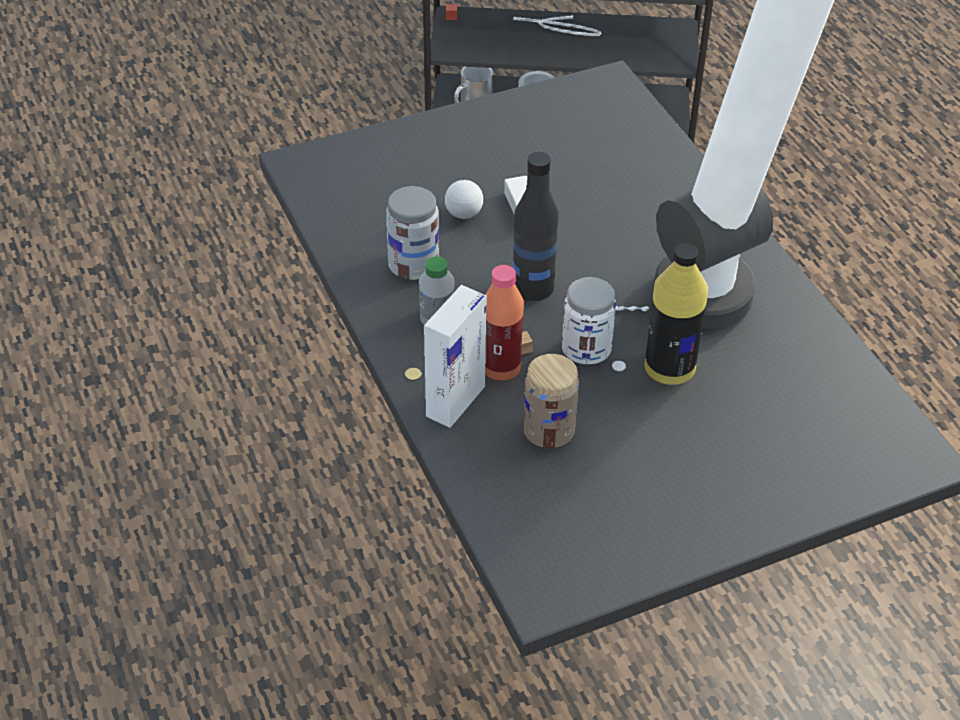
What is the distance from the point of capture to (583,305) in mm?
2015

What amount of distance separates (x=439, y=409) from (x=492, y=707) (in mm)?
902

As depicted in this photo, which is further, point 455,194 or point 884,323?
point 884,323

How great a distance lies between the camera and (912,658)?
2786mm

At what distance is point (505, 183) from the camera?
2317 millimetres

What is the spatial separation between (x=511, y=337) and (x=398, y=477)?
3.627 feet

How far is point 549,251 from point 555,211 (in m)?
0.061

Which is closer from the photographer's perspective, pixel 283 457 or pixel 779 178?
pixel 283 457

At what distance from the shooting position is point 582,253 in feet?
7.366

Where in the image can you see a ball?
[463,199]

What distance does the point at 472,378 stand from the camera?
6.587ft

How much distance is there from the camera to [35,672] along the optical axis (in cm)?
274.9

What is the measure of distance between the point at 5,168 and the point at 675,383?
223.0cm

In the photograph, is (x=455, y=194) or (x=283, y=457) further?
(x=283, y=457)

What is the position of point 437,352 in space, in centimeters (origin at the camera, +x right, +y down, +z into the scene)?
(-5.3, -0.9, 192.0)

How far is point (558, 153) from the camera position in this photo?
2405 millimetres

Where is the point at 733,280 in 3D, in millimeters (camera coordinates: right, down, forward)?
(351, -110, 2134)

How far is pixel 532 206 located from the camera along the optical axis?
2063 millimetres

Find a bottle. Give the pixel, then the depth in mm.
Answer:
[676, 319], 1978 mm
